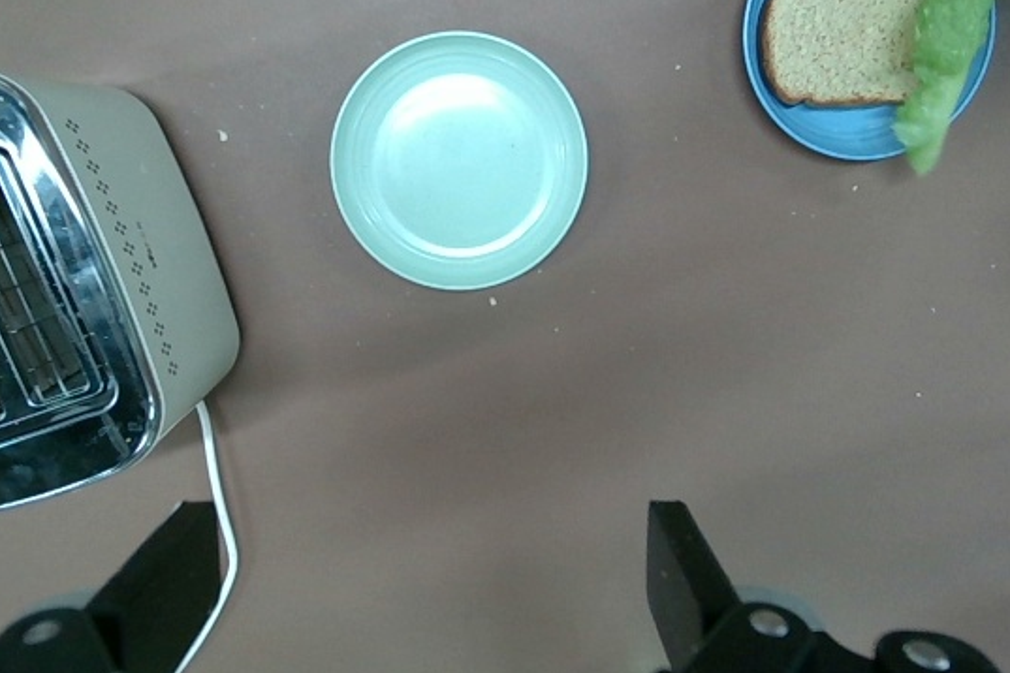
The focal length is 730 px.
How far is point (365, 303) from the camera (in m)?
0.60
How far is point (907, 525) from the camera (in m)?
0.64
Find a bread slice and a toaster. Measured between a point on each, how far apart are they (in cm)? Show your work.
Bread slice: pixel (837, 25), depth ≈ 55.7 cm
Toaster: pixel (44, 185), depth ≈ 40.2 cm
Offset in the image plane ≈ 53.4 cm
Depth offset = 55.7 − 40.2 = 15.5 cm
Distance = √(offset in the image plane² + depth offset²) = √(53.4² + 15.5²) = 55.6 cm
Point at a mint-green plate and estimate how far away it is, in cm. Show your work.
Position in the image: (457, 149)
Opposite edges: (331, 160), (587, 160)
Span in pixels = 587 − 331 = 256 px
Actual span ≈ 19.8 cm
Distance = focal length × actual span / span in pixels = 730 × 19.8 / 256 = 56.5 cm
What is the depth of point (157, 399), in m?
0.43
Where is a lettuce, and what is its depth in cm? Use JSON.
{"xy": [954, 8], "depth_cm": 53.3}
